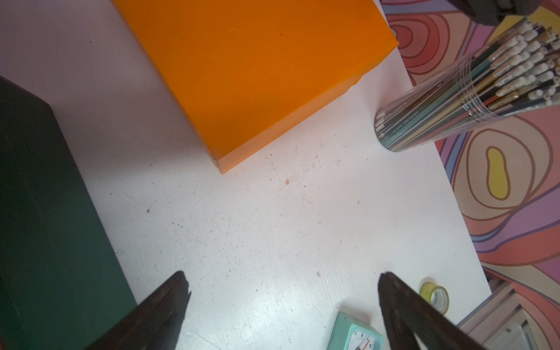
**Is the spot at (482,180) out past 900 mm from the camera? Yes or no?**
No.

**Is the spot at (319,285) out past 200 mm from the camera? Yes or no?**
Yes.

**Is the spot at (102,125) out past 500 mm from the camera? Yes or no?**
No.

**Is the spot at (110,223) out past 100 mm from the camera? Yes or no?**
Yes.

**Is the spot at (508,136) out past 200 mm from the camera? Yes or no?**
Yes.

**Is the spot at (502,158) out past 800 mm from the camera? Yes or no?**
No.

